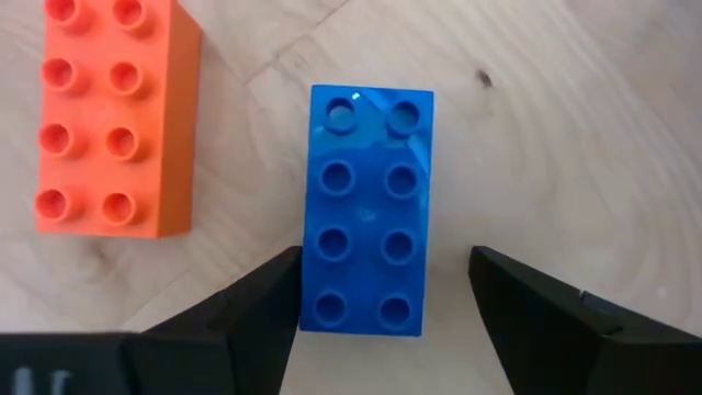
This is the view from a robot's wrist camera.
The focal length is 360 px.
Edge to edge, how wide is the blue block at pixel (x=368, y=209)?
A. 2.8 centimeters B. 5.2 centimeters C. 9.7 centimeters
A
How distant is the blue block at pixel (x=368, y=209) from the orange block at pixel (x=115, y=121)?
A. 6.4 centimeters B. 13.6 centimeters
A
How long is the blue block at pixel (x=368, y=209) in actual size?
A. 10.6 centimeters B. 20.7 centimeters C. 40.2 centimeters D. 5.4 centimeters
D
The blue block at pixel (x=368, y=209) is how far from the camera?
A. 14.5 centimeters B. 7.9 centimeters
B
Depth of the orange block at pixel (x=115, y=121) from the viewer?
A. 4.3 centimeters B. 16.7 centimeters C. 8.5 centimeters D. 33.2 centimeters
C
